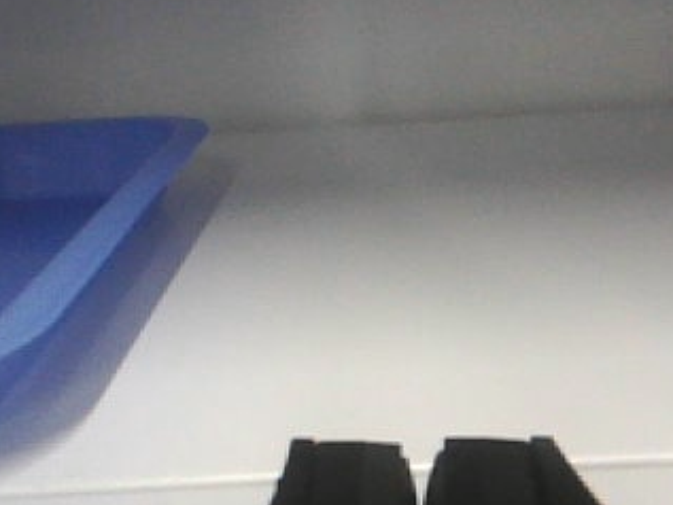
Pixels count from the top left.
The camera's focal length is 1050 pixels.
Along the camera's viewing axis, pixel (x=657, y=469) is 22 cm out.
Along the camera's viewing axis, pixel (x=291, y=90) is 57 cm out.
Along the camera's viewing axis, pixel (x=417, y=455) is 24 cm out.
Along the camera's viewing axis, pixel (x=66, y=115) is 58 cm out.
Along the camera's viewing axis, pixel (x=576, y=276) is 33 cm out.
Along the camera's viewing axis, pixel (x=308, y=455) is 11 cm out.
